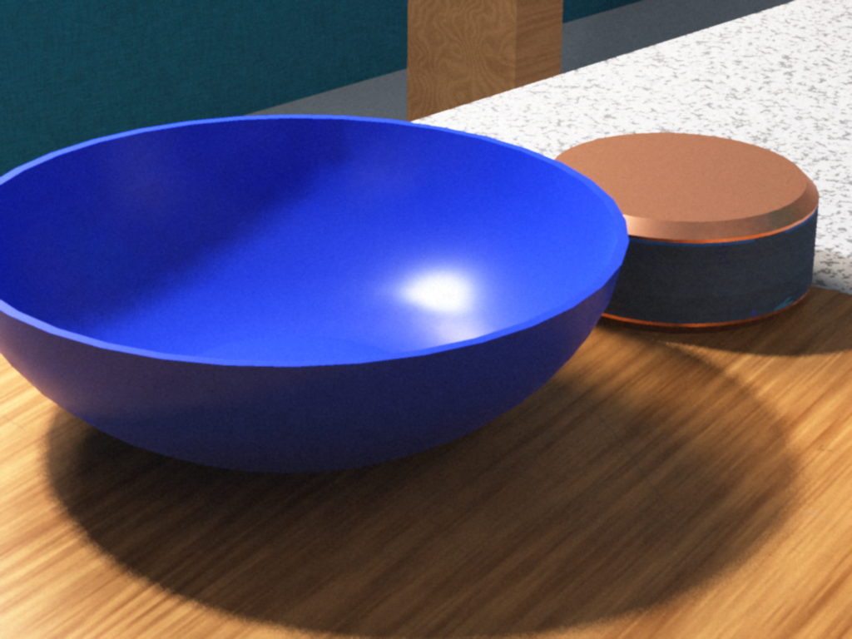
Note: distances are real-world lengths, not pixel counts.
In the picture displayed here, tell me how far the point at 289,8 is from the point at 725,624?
3261mm

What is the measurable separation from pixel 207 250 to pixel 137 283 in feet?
0.084

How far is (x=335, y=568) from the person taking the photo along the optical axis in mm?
542

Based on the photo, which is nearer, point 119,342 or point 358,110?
point 119,342

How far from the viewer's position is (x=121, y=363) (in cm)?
53.0

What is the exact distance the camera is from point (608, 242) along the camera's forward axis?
608 millimetres

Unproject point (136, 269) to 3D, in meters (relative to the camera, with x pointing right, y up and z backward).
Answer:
(-0.083, 0.014, -0.659)

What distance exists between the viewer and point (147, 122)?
3.578m

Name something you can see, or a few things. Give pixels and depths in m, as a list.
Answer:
- bowl [299,284]: 0.671 m

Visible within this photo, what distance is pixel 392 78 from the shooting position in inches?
153.57

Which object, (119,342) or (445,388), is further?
(119,342)

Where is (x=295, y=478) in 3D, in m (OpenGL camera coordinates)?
(-0.033, -0.040, -0.584)

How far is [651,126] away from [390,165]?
186 millimetres

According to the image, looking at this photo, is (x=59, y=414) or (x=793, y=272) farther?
(x=793, y=272)

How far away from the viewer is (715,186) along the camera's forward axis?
68.0 centimetres

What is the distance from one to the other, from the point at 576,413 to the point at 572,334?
60mm

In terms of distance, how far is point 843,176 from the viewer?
79.1 cm

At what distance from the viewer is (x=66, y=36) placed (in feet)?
11.206
